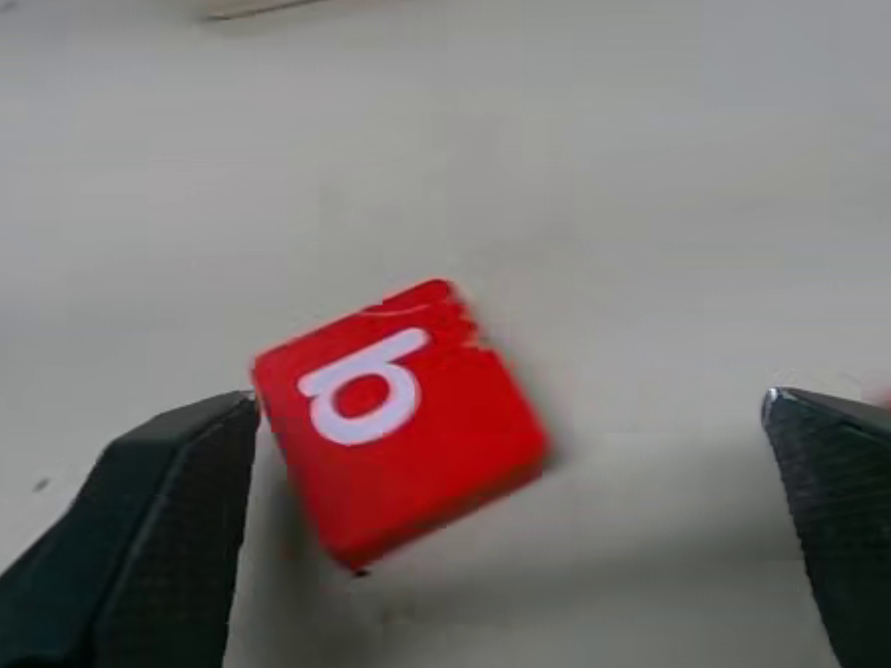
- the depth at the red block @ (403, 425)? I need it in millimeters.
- 106 millimetres.
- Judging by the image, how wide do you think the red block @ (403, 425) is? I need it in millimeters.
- 32 millimetres.
